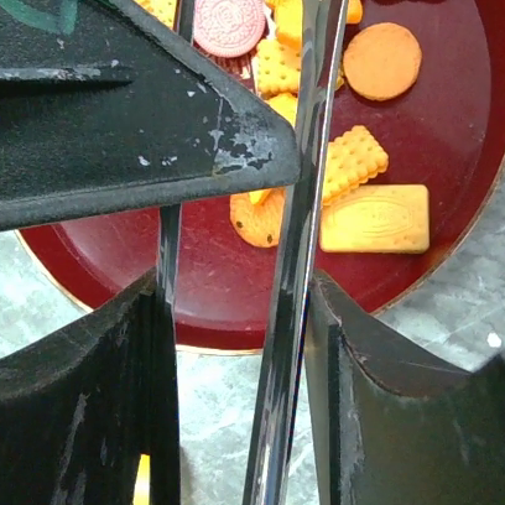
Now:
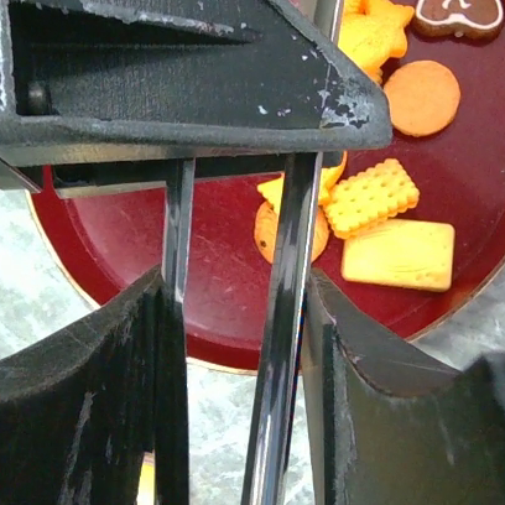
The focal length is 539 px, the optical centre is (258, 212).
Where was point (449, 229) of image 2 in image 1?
[423, 190]
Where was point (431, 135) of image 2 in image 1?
[396, 97]
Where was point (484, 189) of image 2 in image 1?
[454, 146]
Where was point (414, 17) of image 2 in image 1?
out of view
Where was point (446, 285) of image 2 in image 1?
[424, 246]
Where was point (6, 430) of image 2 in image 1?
on the gripper
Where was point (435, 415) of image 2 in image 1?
on the gripper
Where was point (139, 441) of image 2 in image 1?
on the gripper
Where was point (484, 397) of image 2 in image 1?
on the gripper
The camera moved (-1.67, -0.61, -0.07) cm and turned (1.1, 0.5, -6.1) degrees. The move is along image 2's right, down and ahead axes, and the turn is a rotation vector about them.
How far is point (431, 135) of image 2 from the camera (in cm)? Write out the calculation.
Match in image 1: (396, 97)
Lens distortion: small
With the camera's turn undone = (396, 97) rotated by (-1.1, -0.5, 6.1) degrees = (401, 123)
Disparity in x = 401 − 431 = -30 px
Pixels from centre = 401 − 258 = 143 px
Depth = (focal length × move right − pixels from centre × move ahead) / disparity = (539 × (-1.67) − 143 × (-0.07)) / (-30) = (-900.13 − (-10.01)) / (-30) = -890.12 / (-30) = 29.7 cm
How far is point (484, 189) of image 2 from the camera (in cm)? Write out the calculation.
Match in image 1: (454, 146)
Lens distortion: small
With the camera's turn undone = (454, 146) rotated by (-1.1, -0.5, 6.1) degrees = (454, 177)
Disparity in x = 454 − 484 = -30 px
Pixels from centre = 454 − 258 = 196 px
Depth = (focal length × move right − pixels from centre × move ahead) / disparity = (539 × (-1.67) − 196 × (-0.07)) / (-30) = (-900.13 − (-13.72)) / (-30) = -886.41 / (-30) = 29.5 cm
